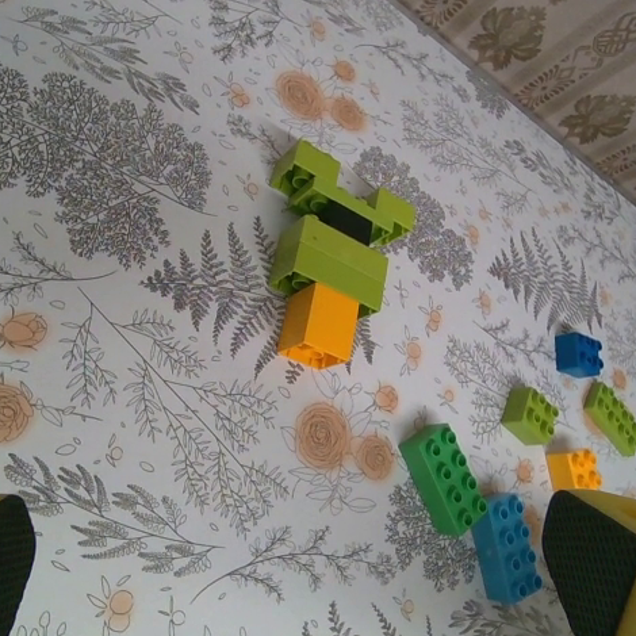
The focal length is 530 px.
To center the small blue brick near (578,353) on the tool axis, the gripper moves 24.8 cm to the right and 14.1 cm down.
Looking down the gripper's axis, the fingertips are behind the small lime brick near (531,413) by 24.7 cm.
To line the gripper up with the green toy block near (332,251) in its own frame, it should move 3.0 cm to the right and 2.6 cm down.
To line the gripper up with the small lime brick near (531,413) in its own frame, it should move 18.3 cm to the right and 15.3 cm down.
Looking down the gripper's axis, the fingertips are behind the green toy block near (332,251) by 23.2 cm.
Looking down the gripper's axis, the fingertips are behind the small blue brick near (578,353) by 31.3 cm.
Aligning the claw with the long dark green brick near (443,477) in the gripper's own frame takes 10.0 cm to the right and 15.5 cm down.
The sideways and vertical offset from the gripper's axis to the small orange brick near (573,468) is 22.2 cm to the right and 20.0 cm down.
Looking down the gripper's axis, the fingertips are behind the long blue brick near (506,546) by 17.5 cm.
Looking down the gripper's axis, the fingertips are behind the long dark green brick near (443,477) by 18.2 cm.
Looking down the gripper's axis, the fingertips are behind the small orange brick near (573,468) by 24.1 cm.
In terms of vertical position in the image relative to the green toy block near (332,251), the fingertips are further down.
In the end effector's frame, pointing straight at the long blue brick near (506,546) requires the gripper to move down.
